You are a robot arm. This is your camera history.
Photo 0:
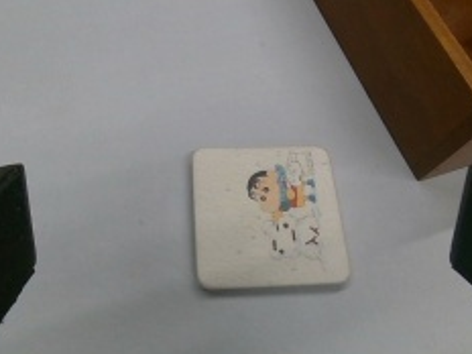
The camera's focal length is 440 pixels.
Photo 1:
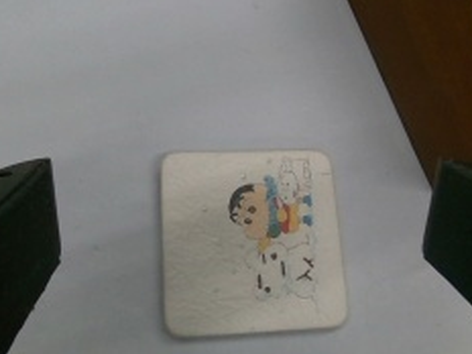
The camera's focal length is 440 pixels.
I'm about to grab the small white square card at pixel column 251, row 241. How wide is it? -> Approx. 2.3 in
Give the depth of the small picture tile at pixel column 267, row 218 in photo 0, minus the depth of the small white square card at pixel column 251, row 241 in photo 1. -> 1.2 in
